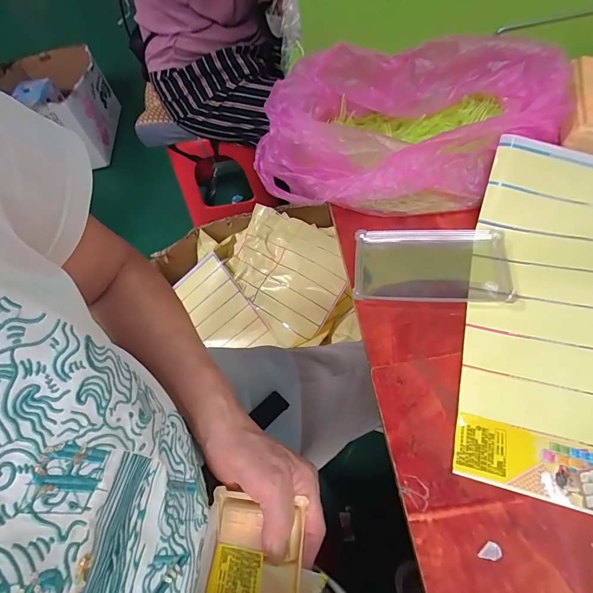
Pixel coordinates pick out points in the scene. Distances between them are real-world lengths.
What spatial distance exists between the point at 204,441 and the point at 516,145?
0.41 meters

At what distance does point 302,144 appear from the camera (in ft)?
1.27

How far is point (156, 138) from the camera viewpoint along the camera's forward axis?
109.5 cm

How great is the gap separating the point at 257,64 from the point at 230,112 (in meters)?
0.16

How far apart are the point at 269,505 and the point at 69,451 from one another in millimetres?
142

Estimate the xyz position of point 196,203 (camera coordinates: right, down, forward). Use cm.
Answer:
(-35.7, -33.1, 130.1)

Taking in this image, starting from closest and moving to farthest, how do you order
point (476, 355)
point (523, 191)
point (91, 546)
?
point (91, 546) < point (476, 355) < point (523, 191)

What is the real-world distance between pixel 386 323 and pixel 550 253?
173 millimetres

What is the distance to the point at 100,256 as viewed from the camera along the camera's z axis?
324 millimetres

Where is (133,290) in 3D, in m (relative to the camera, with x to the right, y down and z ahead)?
(-0.148, -0.005, 0.332)

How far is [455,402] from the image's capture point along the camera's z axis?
0.957 feet

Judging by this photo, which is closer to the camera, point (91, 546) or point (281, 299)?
point (91, 546)

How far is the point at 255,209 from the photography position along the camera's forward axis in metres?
0.98

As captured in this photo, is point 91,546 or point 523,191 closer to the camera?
point 91,546

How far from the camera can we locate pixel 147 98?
1159mm

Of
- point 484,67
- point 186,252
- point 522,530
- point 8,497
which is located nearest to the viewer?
point 8,497

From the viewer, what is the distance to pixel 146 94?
1.16 meters

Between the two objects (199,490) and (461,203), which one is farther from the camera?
(461,203)

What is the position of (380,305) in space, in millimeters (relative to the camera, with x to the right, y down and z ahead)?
(81, 9, 349)

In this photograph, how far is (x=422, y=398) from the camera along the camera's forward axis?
29.8 cm

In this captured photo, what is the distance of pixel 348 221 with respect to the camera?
1.363 ft

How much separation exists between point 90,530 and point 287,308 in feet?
2.24

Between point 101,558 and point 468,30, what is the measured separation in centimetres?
55.7
